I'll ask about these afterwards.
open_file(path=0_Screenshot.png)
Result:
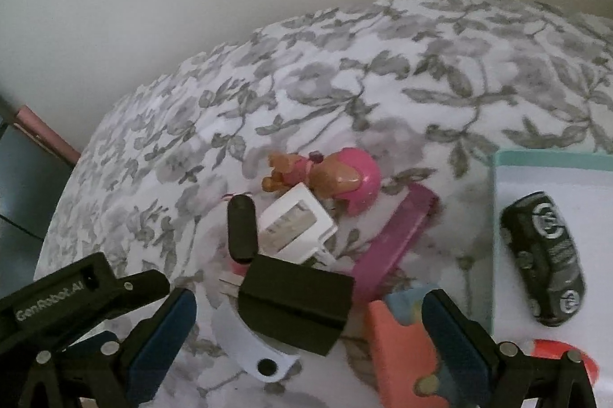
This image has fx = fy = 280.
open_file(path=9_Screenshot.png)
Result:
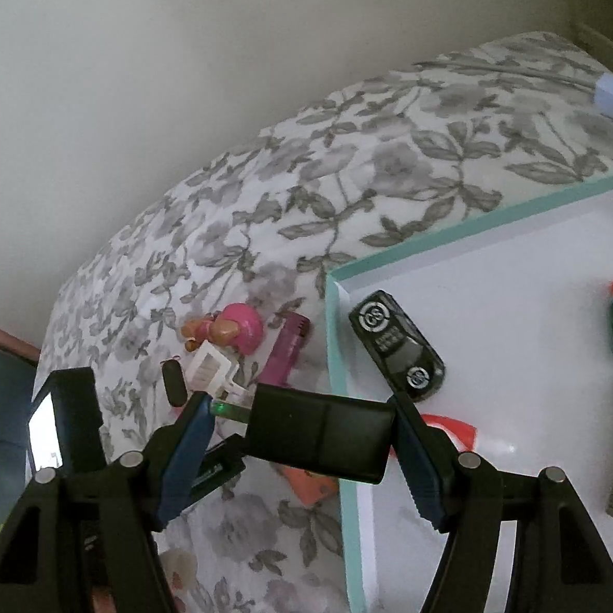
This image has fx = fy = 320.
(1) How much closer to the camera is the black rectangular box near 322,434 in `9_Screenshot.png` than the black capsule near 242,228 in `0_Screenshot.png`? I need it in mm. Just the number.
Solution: 56
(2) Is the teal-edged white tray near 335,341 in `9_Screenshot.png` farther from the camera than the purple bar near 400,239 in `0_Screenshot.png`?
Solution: yep
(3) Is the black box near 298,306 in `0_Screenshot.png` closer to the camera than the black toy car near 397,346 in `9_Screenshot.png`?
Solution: yep
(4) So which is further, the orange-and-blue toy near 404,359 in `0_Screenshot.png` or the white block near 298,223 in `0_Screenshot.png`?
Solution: white block
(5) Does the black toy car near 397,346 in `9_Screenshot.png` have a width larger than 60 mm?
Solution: nope
